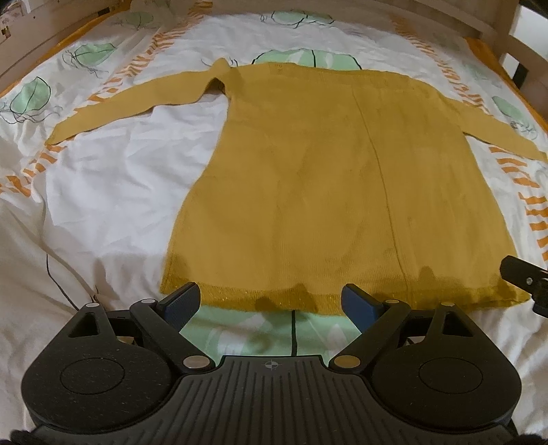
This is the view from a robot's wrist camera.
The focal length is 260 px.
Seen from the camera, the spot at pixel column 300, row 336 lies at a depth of 174 millimeters.
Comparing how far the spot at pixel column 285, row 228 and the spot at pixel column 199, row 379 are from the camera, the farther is the spot at pixel column 285, row 228.
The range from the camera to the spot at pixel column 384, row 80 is 393 millimeters.
